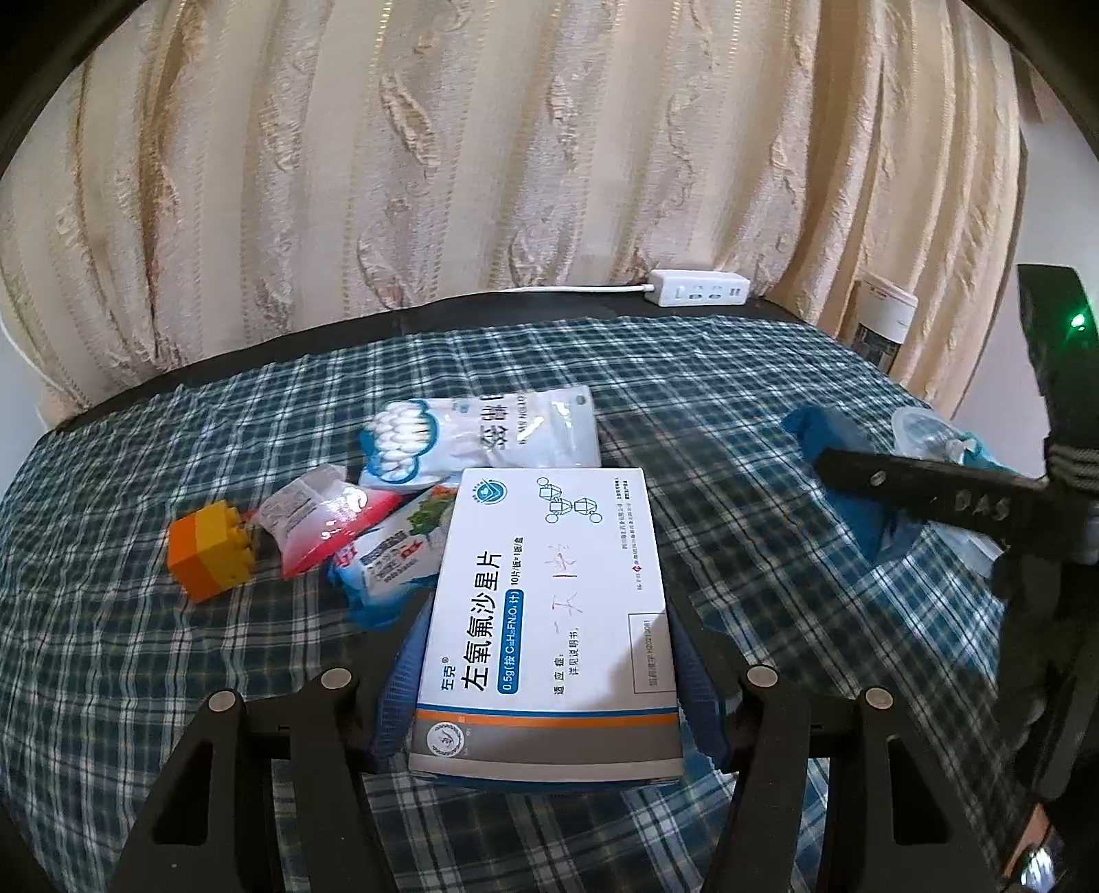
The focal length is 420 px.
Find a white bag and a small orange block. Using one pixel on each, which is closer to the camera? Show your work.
White bag: pixel (417, 442), depth ≈ 20.2 cm
Small orange block: pixel (211, 559), depth ≈ 15.3 cm
Compare the depths: 15.3 < 20.2
Answer: small orange block
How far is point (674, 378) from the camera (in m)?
0.351
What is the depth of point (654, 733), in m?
0.083
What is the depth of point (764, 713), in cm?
6.4
